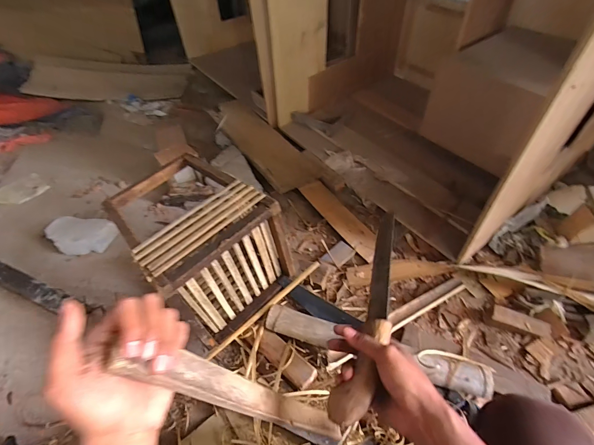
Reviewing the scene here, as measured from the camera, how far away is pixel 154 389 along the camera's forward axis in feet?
0.91

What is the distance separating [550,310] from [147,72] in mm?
2242

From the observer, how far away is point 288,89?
1297 millimetres

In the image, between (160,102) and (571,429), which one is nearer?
(571,429)

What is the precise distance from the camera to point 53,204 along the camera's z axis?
1226mm

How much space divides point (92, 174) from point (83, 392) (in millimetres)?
1361

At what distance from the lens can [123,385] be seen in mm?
255

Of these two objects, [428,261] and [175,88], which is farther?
[175,88]

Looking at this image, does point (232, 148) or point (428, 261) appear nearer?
point (428, 261)

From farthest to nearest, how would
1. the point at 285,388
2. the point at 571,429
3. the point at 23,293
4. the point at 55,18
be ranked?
the point at 55,18 → the point at 23,293 → the point at 285,388 → the point at 571,429

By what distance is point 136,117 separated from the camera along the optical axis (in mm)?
1607

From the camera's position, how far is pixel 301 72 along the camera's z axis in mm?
1282

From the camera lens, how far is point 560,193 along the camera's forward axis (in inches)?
40.29

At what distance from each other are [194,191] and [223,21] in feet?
4.11

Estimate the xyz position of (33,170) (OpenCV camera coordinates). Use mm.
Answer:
(-1163, -232, 1385)

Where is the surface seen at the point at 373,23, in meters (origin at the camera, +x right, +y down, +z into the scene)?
(0.330, -0.856, 1.345)

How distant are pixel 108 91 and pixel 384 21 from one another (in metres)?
1.56

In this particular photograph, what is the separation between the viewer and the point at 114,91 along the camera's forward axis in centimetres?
184.7

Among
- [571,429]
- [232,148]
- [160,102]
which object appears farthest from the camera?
[160,102]

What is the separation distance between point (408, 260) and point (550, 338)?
38.1 cm

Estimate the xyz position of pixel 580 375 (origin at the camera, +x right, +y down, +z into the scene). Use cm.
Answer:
(65.4, 35.4, 72.3)

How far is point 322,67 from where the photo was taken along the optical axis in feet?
4.28

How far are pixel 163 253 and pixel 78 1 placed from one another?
206.7 centimetres
